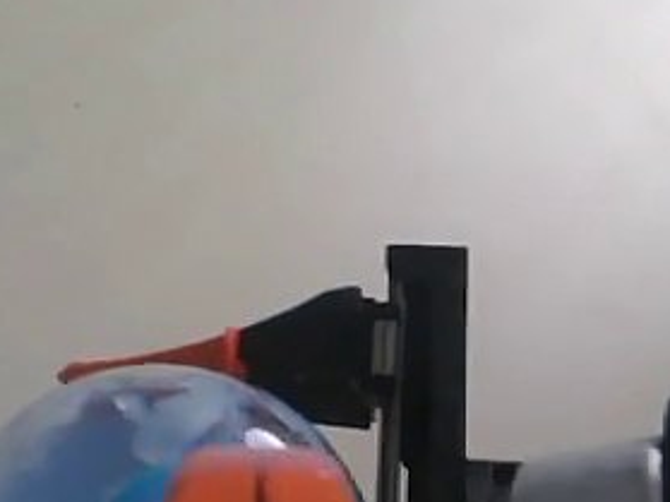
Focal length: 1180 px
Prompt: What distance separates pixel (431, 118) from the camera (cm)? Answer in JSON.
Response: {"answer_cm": 51.6}

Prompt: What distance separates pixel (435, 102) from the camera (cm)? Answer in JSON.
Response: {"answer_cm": 52.1}

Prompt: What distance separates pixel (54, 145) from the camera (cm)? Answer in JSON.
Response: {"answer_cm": 44.3}

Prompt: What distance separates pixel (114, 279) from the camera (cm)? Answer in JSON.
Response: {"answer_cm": 42.6}

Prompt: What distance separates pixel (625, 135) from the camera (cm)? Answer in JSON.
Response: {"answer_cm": 55.3}

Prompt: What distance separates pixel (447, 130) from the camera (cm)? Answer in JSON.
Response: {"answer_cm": 51.6}

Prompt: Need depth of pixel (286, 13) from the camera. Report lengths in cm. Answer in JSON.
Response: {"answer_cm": 51.5}

